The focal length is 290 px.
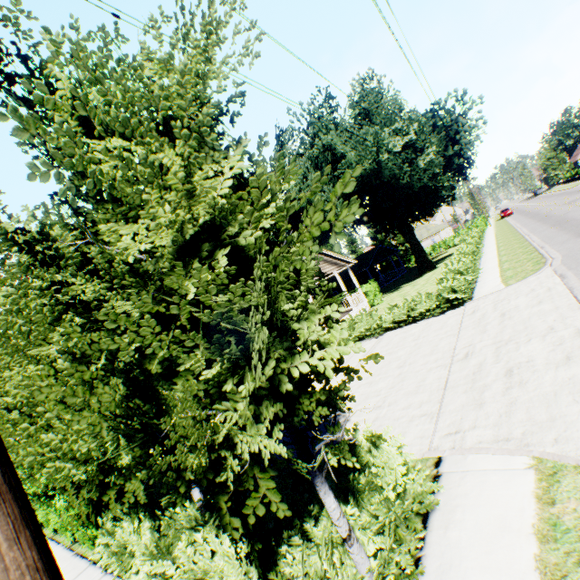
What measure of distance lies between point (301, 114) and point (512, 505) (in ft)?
103

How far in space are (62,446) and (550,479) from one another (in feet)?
18.2

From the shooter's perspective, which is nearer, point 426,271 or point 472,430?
point 472,430

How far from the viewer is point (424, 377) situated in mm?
8391

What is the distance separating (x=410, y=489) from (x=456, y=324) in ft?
27.6

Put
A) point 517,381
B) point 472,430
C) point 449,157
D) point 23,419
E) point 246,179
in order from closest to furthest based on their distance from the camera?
point 246,179, point 23,419, point 472,430, point 517,381, point 449,157

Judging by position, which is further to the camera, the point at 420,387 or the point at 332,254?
the point at 332,254

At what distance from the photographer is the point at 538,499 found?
140 inches

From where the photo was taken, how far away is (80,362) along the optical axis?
244 centimetres

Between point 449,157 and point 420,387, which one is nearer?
point 420,387

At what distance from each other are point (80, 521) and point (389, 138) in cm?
2771

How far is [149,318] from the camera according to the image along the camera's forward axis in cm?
183

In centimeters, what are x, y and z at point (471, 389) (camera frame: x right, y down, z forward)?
(415, 226, 662)

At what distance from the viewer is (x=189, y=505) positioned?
193 inches

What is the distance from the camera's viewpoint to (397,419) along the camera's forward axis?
23.0 feet

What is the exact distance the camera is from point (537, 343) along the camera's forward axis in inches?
276

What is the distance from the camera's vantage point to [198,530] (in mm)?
4797

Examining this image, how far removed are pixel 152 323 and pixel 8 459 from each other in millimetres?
977

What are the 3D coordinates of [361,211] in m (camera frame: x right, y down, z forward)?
(0.62, -0.69, 2.55)

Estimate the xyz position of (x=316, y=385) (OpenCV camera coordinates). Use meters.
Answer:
(1.17, 4.19, 12.70)

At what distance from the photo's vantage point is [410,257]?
176 feet

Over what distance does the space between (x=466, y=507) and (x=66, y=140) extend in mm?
5691

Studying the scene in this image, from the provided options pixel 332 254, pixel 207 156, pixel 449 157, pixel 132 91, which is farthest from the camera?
pixel 449 157
